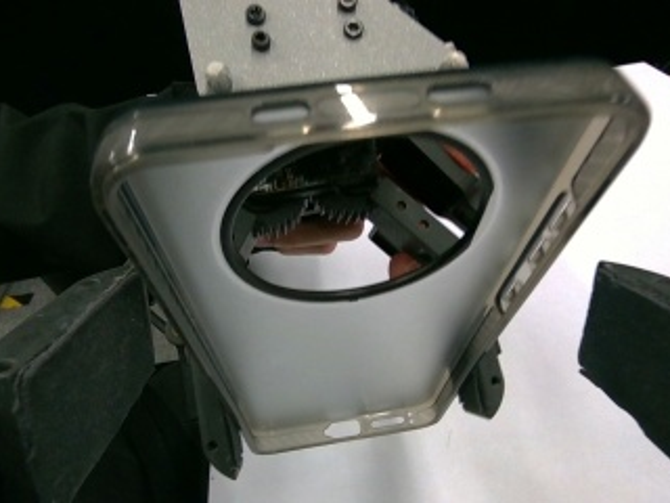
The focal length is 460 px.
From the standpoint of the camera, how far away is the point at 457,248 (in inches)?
3.48

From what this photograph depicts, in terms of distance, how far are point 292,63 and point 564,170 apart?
5.5 cm

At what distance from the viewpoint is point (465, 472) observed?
228 millimetres

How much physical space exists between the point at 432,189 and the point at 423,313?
0.216 feet

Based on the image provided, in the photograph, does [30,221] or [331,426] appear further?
[30,221]

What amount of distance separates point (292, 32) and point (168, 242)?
0.171ft

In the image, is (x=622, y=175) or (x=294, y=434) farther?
(x=622, y=175)

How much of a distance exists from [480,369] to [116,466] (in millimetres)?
264

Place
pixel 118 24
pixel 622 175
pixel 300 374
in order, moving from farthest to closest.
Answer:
1. pixel 118 24
2. pixel 622 175
3. pixel 300 374

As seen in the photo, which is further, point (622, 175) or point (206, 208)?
point (622, 175)

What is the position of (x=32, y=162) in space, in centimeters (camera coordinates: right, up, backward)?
(-18.8, 5.5, -27.5)

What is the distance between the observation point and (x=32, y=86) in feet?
2.789

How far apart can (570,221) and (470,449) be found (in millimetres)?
193

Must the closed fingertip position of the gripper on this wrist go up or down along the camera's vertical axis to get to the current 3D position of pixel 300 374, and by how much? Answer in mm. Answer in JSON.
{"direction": "down", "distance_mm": 30}

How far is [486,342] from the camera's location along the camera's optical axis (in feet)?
0.400

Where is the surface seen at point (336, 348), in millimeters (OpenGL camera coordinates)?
(0, -25, -119)

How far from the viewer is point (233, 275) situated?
3.22 inches

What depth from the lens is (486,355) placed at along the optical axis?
14.1 centimetres

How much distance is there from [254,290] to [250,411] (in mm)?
90

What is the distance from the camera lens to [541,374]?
0.866ft

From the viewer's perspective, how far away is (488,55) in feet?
3.730

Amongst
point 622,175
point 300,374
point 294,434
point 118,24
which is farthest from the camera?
point 118,24

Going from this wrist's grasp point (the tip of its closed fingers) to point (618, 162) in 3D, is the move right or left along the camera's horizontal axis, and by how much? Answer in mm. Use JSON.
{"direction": "right", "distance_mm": 34}

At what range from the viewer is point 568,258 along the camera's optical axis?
1.080 feet

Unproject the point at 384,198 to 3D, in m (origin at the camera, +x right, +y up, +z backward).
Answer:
(0.017, 0.018, -0.157)

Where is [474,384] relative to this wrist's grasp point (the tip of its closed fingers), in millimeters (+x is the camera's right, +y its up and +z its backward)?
(38, -35, -31)

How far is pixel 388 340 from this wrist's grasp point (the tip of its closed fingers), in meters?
0.020
